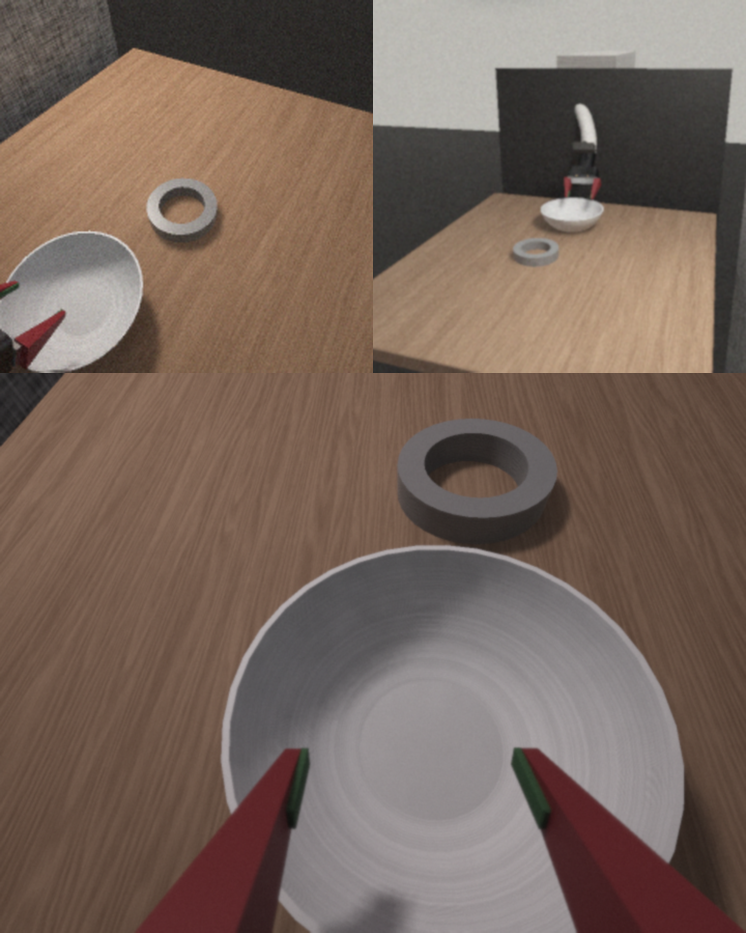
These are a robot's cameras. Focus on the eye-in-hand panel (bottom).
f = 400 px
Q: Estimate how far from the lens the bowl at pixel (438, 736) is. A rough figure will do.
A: 21 centimeters
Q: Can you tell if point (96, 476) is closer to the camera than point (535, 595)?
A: no
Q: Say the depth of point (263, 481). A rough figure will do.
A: 33 centimeters
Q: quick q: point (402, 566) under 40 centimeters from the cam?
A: yes
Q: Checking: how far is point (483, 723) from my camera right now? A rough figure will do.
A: 21 centimeters
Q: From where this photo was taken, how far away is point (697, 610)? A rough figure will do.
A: 25 centimeters
